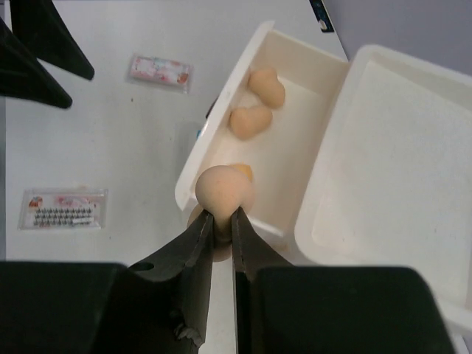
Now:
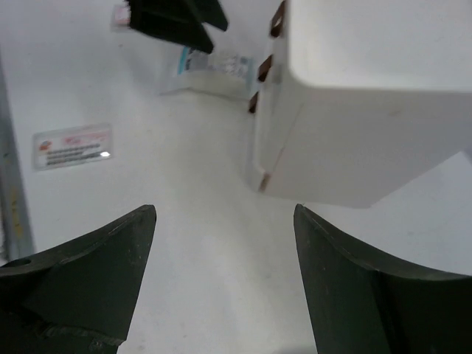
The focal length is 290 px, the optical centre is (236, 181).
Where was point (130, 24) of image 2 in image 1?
moved
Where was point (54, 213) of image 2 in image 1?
hidden
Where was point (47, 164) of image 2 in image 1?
[35, 223]
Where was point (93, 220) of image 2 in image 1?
hidden
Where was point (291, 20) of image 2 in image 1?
moved
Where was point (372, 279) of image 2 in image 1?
on the gripper
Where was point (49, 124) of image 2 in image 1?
[44, 178]
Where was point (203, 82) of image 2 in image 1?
hidden
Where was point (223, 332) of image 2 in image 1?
out of view
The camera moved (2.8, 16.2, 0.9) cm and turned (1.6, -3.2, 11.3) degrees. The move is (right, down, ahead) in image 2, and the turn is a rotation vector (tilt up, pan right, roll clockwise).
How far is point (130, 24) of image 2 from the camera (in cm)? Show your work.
Same point in image 1: it moved, so can't triangulate
Depth ≈ 29.3 cm
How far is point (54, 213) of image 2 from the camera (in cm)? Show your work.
Same point in image 1: hidden, so can't triangulate
Depth ≈ 41.9 cm
